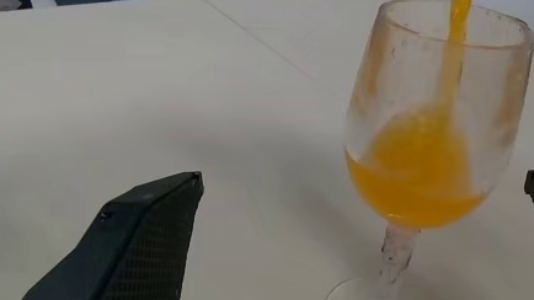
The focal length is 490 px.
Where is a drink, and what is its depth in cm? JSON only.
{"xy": [411, 176], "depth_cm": 18.5}
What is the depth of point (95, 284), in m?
0.060
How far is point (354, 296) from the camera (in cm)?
27.9
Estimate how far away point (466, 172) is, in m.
0.184
